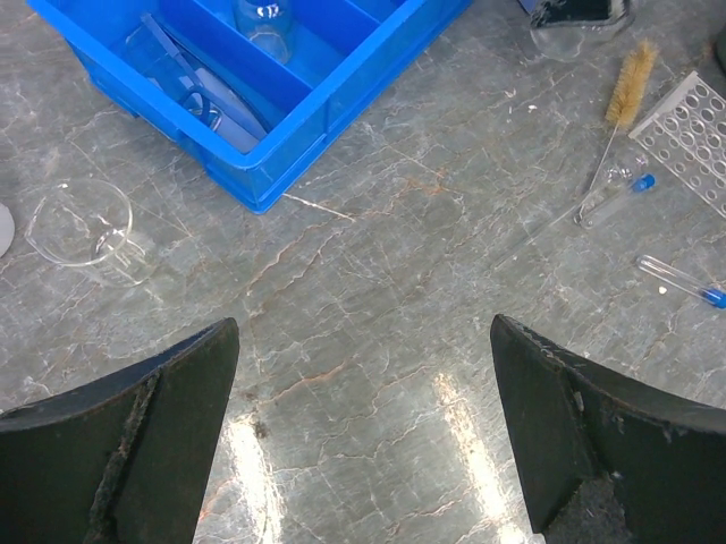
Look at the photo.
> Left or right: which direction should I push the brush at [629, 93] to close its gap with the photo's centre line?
left
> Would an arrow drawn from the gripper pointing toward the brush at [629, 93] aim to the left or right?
right
